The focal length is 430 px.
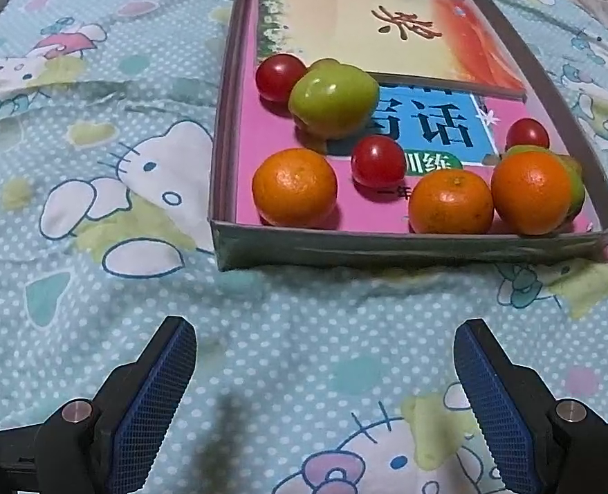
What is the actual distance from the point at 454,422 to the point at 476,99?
21.8cm

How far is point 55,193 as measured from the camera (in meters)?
0.185

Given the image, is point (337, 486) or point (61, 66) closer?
point (337, 486)

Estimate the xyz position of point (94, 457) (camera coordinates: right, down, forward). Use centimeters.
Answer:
(-4.0, 4.1, 6.8)

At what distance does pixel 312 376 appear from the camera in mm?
173

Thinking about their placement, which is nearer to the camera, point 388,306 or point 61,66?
point 388,306

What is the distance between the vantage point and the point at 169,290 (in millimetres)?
167

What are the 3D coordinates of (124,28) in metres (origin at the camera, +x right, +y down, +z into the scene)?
(-0.133, -0.154, 0.259)

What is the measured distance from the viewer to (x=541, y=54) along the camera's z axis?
0.325 meters

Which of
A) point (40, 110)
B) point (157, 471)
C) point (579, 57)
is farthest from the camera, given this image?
point (579, 57)

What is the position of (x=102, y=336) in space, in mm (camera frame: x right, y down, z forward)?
(-79, 36, 152)

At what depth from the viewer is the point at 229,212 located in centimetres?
19.7

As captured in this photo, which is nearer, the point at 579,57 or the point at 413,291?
the point at 413,291

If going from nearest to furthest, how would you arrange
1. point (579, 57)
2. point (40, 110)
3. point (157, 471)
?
point (157, 471) < point (40, 110) < point (579, 57)

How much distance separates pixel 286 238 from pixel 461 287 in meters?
0.091

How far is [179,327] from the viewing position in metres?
0.110

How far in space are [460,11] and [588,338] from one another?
303 mm

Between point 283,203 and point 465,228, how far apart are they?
3.20 inches

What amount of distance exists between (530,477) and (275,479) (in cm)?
10.9

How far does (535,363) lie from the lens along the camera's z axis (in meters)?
0.192

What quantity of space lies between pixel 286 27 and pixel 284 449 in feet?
0.868

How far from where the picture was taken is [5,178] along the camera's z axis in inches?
7.49

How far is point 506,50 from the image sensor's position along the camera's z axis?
0.302 meters
